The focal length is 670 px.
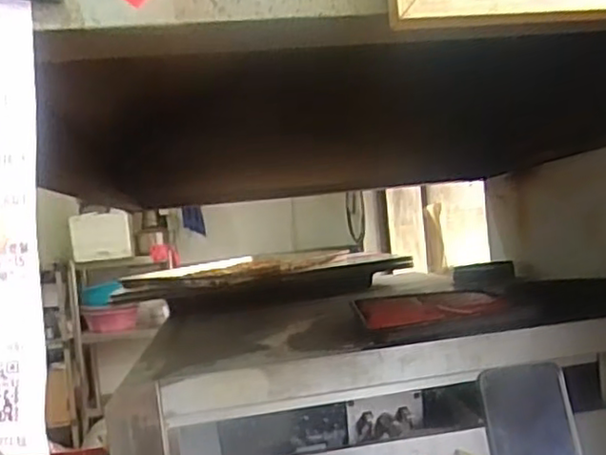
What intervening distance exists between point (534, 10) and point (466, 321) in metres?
0.633

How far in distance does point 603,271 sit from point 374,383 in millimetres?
626

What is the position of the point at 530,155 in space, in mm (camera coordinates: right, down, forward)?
(496, -156, 1442)

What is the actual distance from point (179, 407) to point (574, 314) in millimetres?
563

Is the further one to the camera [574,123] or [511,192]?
[511,192]

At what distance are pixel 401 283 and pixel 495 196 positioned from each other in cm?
36.2

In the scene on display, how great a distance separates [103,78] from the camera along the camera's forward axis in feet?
4.703

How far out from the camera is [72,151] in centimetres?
149.1

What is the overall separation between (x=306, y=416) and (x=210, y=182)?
0.802 m

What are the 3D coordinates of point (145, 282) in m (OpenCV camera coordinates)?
(-0.419, 0.149, 1.807)

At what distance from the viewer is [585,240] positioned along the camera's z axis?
132.4 centimetres

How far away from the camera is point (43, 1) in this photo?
33.8 centimetres

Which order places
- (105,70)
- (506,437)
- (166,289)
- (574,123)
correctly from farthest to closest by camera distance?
1. (166,289)
2. (105,70)
3. (574,123)
4. (506,437)

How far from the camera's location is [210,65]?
4.911ft

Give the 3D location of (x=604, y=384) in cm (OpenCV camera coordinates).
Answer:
(45.3, 23.6, 96.3)

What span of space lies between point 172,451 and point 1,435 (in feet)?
1.930

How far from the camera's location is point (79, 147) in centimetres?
149.4

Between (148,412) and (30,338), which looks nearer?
(30,338)

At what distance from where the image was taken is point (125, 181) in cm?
162.7

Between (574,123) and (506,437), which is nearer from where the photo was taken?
(506,437)

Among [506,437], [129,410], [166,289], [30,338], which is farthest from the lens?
[166,289]

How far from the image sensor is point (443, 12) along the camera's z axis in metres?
0.335

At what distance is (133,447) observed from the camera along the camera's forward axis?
0.863 m
